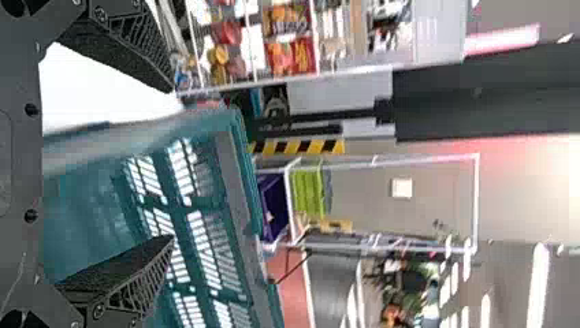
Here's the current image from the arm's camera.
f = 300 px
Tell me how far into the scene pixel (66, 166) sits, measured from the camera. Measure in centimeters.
18.7 cm

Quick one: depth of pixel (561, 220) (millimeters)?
1723 mm

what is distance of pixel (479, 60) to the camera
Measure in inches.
44.5 in

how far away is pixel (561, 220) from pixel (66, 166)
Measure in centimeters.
234.3 cm

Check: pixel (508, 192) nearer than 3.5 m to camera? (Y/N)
Y

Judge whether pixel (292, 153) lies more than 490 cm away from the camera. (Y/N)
N

